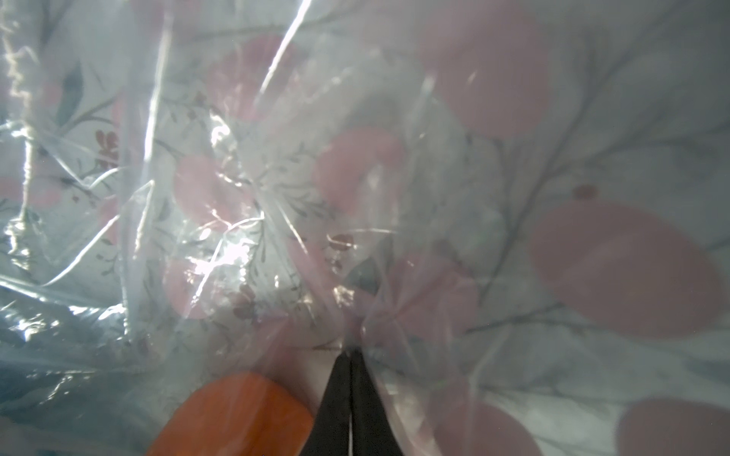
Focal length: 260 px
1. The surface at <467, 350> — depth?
~81 mm
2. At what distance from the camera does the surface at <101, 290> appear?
~127 mm
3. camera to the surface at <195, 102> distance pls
~81 mm
